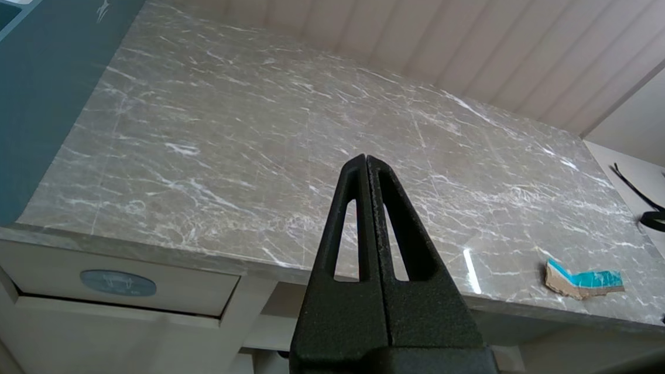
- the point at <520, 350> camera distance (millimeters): 974
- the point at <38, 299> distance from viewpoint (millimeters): 584
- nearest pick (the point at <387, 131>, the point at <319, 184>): point at <319, 184>
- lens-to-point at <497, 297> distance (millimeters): 511
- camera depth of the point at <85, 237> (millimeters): 371
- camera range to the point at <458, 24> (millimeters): 741
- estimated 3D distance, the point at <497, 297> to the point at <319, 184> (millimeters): 285
